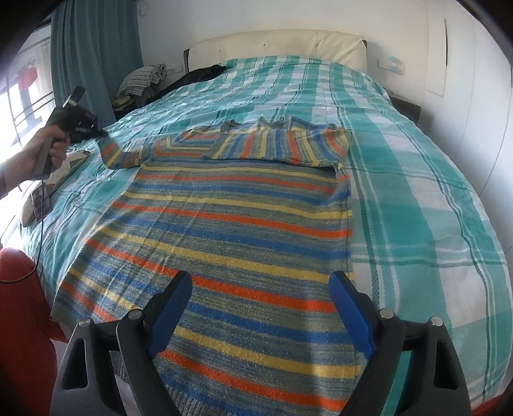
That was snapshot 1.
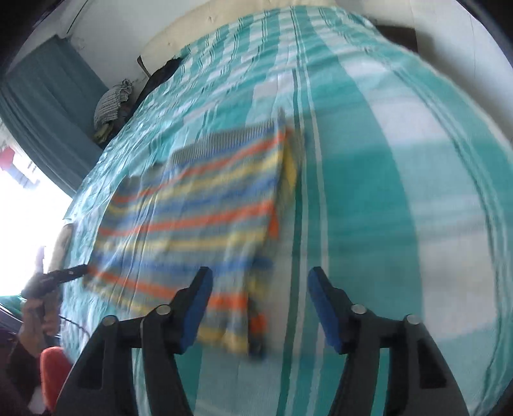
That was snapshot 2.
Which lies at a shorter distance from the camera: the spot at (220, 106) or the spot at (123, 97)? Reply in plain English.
In this photo, of the spot at (220, 106) and the spot at (123, 97), the one closer to the camera is the spot at (220, 106).
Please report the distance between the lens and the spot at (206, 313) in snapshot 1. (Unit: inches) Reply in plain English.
The spot at (206, 313) in snapshot 1 is at a depth of 5.9 in.
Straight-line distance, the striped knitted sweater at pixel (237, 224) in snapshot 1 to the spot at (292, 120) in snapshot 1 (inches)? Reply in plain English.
The distance of the striped knitted sweater at pixel (237, 224) in snapshot 1 from the spot at (292, 120) in snapshot 1 is about 12.2 in.
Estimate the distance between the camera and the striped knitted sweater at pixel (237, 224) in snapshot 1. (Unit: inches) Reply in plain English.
Along the camera's viewing axis, the striped knitted sweater at pixel (237, 224) in snapshot 1 is 8.6 in out.
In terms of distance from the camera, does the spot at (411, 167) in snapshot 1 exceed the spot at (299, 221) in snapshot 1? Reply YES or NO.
YES
